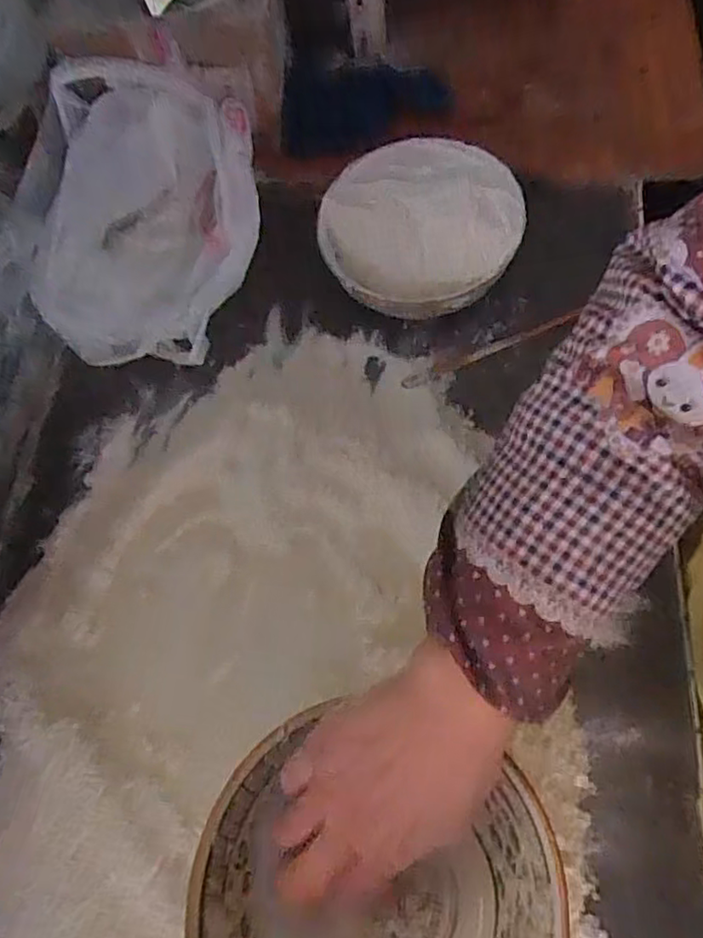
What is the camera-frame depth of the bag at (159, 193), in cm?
60.1
